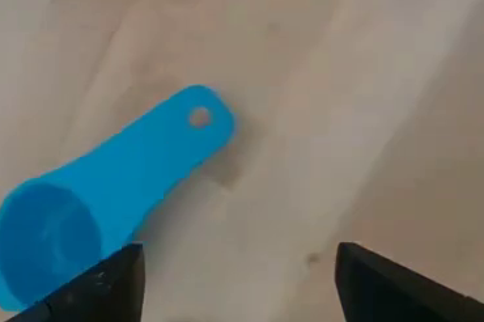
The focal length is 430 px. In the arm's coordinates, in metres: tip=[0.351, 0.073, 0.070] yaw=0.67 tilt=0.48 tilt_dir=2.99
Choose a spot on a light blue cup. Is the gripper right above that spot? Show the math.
Light blue cup: at (101, 196)
Spot straight below the gripper: (292, 232)
Offset right in the picture ≈ -0.073 m
Offset up in the picture ≈ 0.016 m
Picture right, in the arm's axes = (cos(yaw), sin(yaw)) = (cos(0.67), sin(0.67)) = (0.784, 0.621)
Picture up, in the arm's axes = (-sin(yaw), cos(yaw)) = (-0.621, 0.784)
Move = offset right × picture right + offset up × picture up = -0.073 × (0.784, 0.621) + 0.016 × (-0.621, 0.784) = (-0.067, -0.033) m
Goal = tip + move = (0.351, 0.073) + (-0.067, -0.033) = (0.284, 0.040) m
Length of the move = √((-0.067)² + (-0.033)²) = 0.075 m
Lined up (within 0.02 m)? 0.075 ≥ 0.02, so no
